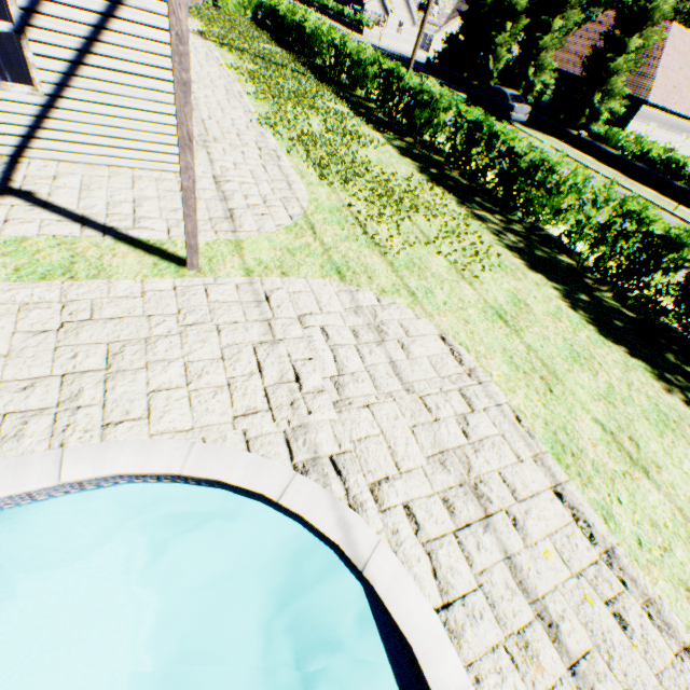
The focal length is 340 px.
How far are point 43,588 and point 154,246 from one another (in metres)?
4.74

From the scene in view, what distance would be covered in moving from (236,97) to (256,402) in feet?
39.8

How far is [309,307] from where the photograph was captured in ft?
16.7

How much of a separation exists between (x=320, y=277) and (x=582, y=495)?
460 cm

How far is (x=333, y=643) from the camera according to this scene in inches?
173

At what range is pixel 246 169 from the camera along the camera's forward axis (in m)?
7.84

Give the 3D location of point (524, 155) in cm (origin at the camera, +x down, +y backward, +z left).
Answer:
(-519, -946, -492)

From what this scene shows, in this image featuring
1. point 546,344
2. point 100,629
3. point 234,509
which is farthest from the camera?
point 546,344

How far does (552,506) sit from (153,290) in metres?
5.48

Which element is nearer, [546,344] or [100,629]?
[100,629]

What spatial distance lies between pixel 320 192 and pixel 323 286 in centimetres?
361

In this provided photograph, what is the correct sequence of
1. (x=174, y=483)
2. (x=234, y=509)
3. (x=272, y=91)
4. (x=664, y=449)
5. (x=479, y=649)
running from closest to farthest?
(x=479, y=649) → (x=174, y=483) → (x=234, y=509) → (x=664, y=449) → (x=272, y=91)

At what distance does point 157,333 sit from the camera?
13.4ft

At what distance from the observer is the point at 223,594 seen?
492cm

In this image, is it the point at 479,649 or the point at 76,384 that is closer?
the point at 479,649

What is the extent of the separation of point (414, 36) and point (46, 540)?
74121 mm

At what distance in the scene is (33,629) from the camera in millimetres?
4152

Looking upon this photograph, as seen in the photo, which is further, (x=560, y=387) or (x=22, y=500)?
(x=560, y=387)

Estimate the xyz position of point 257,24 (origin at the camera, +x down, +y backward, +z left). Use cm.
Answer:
(-2410, -2592, 660)

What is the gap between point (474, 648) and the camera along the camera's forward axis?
2752 mm

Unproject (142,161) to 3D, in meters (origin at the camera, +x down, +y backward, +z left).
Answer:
(-3.48, -6.52, 3.82)

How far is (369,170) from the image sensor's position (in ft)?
32.3

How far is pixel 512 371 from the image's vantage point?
530 centimetres
